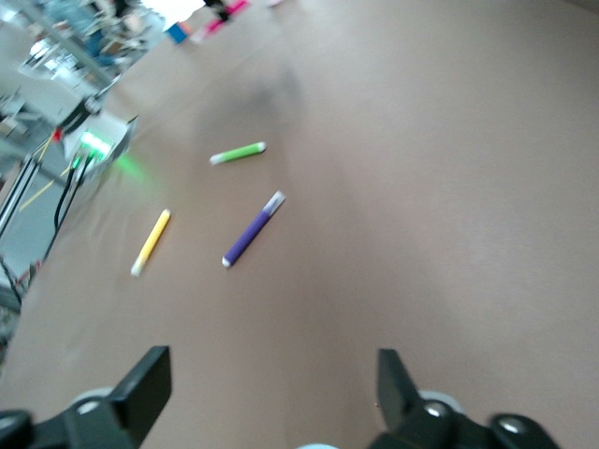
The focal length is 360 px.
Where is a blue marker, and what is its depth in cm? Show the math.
Pixel: (269, 210)
Edge pixels: (225, 265), (283, 194)
Apparent size = √((283 - 225)² + (265 - 194)²) = 92 px
Physical size ≈ 13.4 cm
Distance from the camera = focal length · physical size / apparent size = 360 · 13.4 / 92 = 52.4 cm
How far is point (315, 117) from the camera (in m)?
0.607
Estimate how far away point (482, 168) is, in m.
0.387
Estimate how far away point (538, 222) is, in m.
0.328
